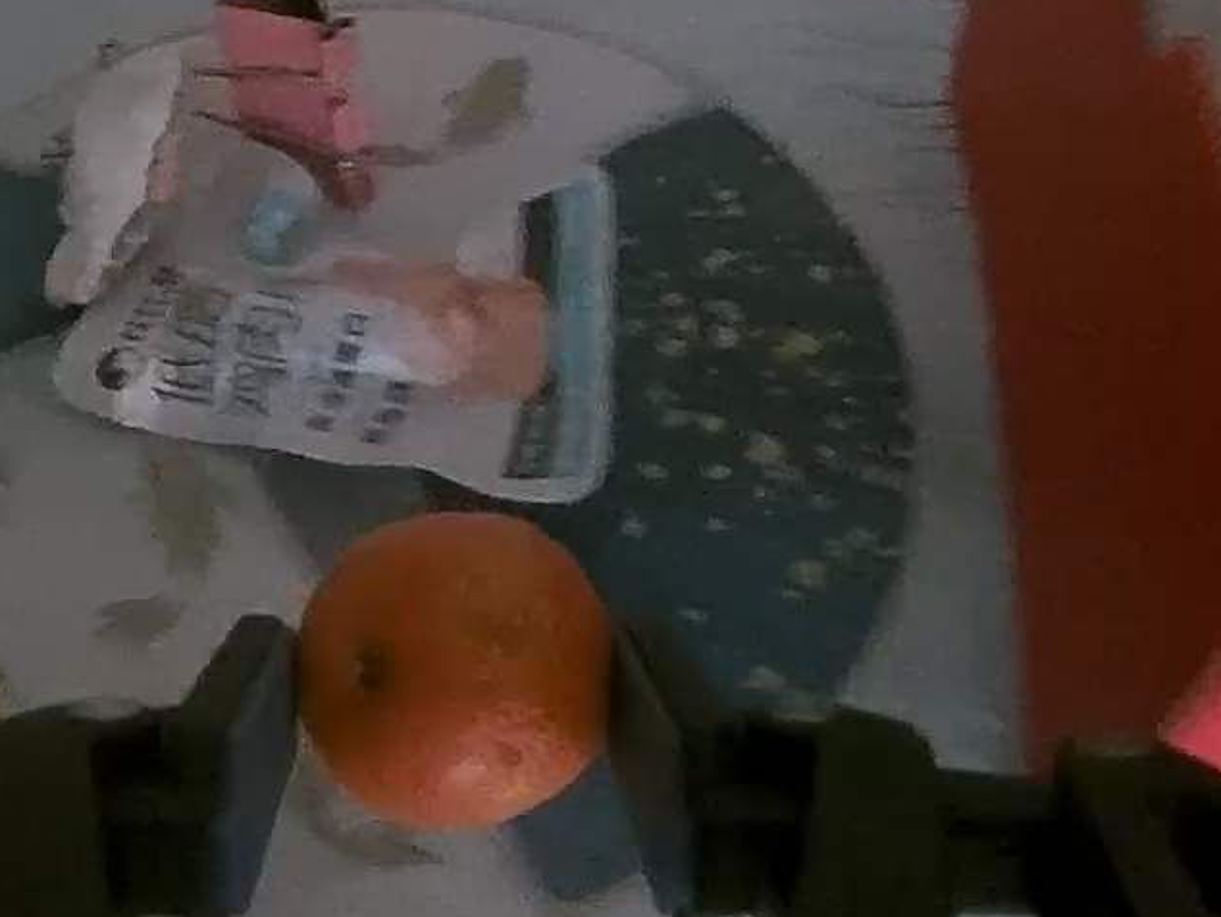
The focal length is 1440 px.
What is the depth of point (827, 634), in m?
0.25
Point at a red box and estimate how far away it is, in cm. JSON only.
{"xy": [1123, 228], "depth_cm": 21.1}
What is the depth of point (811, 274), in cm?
30.8
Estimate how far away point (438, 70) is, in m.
0.36
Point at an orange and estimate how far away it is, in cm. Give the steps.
Location: (455, 661)
Opposite edges: (456, 511), (456, 835)
Apparent size = 835 - 511 = 324 px
Real size: about 3.4 cm
Depth = focal length * real size / apparent size = 1440 * 3.4 / 324 = 15.1 cm
